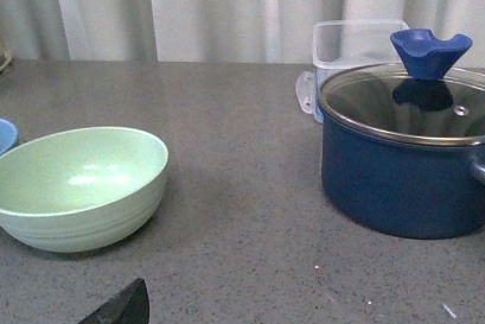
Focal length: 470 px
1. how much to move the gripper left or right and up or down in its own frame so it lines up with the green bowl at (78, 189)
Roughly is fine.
left 20 cm, down 14 cm
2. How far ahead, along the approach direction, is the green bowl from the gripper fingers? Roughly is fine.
roughly 28 cm
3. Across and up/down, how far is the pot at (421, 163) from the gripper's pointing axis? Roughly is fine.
right 8 cm, down 8 cm
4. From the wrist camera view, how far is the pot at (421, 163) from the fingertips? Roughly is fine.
roughly 24 cm
